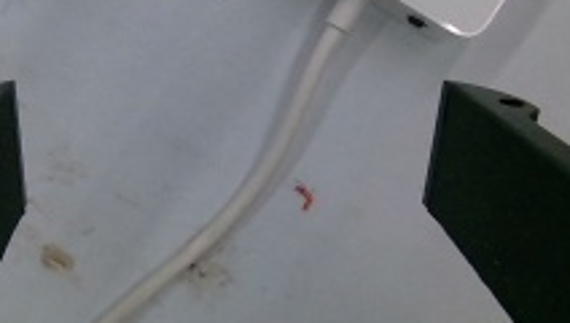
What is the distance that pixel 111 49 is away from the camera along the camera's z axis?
9.31 inches

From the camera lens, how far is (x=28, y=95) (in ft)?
0.776

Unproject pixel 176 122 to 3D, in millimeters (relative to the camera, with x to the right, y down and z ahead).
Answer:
(-46, -16, 244)

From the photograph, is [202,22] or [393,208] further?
[393,208]

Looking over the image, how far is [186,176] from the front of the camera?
0.817 ft

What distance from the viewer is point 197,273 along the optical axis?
10.13 inches

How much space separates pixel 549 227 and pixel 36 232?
217 millimetres

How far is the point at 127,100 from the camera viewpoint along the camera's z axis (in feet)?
0.790

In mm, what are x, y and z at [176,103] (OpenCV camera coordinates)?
(-46, -24, 243)

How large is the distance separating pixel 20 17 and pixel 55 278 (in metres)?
0.117

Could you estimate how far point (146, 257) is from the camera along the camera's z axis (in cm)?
25.4

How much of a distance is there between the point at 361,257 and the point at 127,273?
101 millimetres

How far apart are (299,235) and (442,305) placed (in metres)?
0.067

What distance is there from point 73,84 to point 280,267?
0.390ft

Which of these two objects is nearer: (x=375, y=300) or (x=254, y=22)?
(x=254, y=22)

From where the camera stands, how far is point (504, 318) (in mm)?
272

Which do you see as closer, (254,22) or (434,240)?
(254,22)

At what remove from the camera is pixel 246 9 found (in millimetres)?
238

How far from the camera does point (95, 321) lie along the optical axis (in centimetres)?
25.7

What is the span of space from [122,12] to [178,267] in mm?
112

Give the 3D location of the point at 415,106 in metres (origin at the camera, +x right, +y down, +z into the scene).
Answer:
(0.052, -0.023, 0.252)
